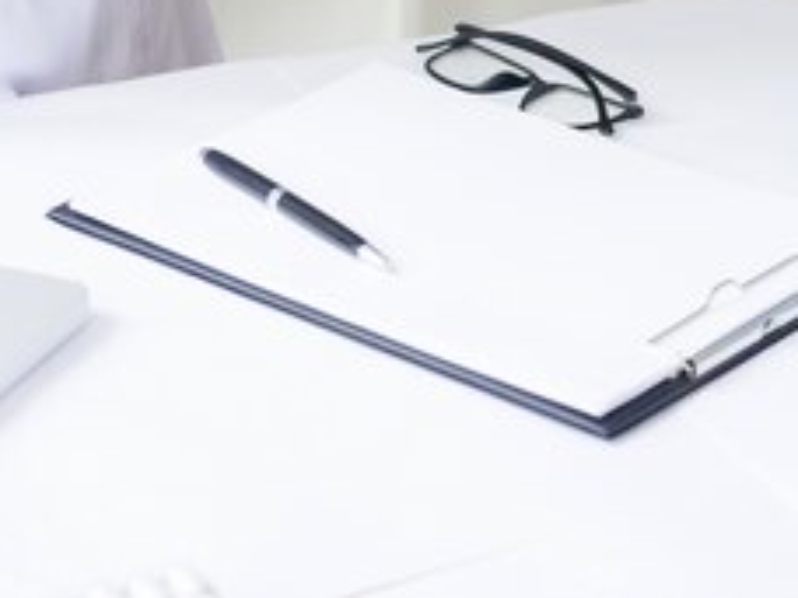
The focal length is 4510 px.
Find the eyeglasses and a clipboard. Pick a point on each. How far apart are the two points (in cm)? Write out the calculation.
Eyeglasses: pixel (530, 78), depth ≈ 199.9 cm
Clipboard: pixel (533, 305), depth ≈ 178.8 cm
Gap in the image plane ≈ 8.1 cm
Depth gap = 199.9 - 178.8 = 21.1 cm
Total distance = √(gap in the image plane² + depth gap²) = √(8.1² + 21.1²) = 22.6 cm
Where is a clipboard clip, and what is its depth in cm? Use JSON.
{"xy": [747, 312], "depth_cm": 178.8}
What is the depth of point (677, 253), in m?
1.829
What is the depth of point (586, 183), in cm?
188.6
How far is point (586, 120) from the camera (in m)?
1.976
